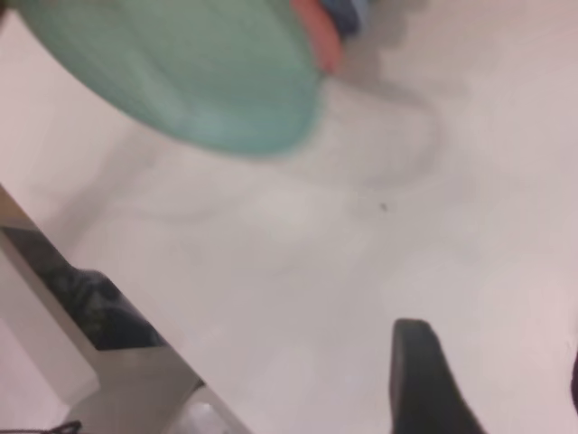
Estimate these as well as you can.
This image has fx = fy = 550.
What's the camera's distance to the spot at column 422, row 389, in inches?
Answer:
That's 3.7 in.
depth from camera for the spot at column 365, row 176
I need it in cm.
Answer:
Roughly 49.0 cm.
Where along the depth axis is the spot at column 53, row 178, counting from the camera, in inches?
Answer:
28.6 in.
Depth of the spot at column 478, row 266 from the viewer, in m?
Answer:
Roughly 0.429 m.
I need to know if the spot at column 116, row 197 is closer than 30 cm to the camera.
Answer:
no
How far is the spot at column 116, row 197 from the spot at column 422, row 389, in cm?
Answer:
About 60.8 cm apart.
